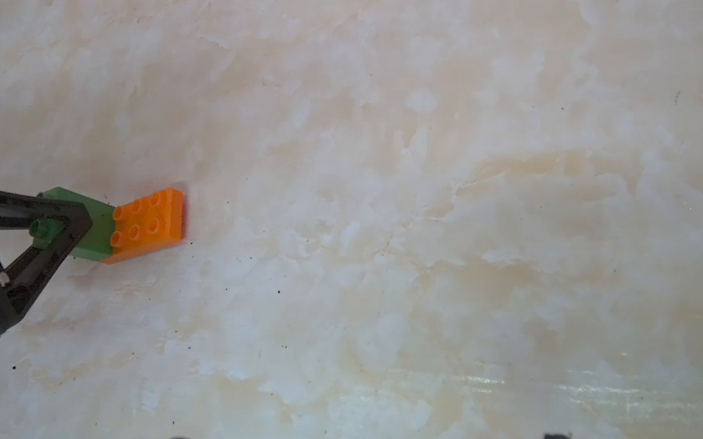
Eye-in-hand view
- camera distance difference the orange brick located at (149, 225) vs the surface at (383, 304): 5.0 centimetres.
- the green brick located at (91, 235) depth estimate: 25.5 centimetres.
- straight-line distance the orange brick located at (149, 225) to the green brick located at (91, 235): 3.1 centimetres.
